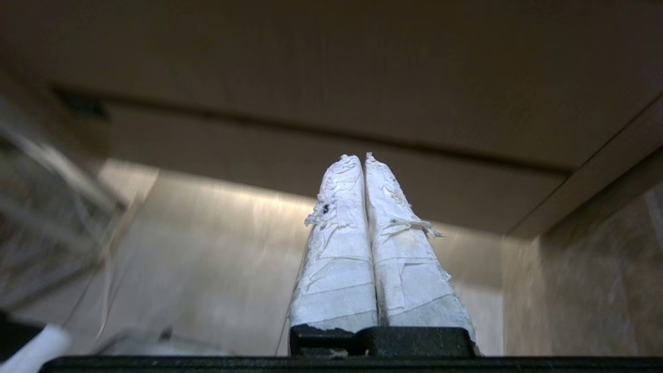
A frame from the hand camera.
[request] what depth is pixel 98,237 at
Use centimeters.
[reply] 94.6cm
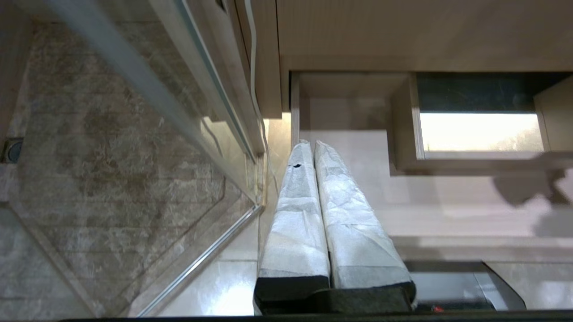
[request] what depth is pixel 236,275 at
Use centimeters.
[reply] 85.1cm
